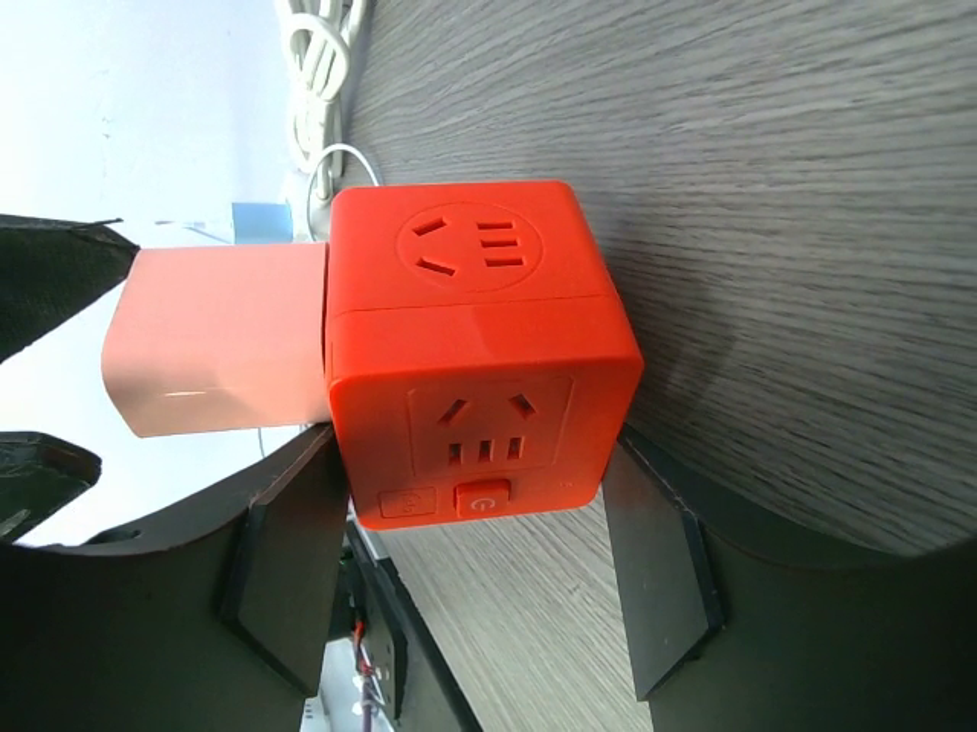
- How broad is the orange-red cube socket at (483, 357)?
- 55 mm wide.
